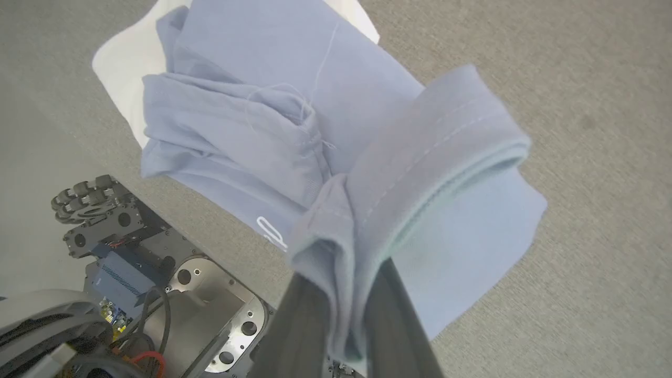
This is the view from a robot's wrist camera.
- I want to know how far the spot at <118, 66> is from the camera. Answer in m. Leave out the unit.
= 0.216
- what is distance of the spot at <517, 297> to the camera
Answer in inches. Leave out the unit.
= 7.2
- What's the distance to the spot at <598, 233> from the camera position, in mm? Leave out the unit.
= 172
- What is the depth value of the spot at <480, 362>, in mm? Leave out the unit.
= 193
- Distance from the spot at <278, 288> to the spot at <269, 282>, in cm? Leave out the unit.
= 1.0
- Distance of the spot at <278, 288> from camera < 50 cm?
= yes
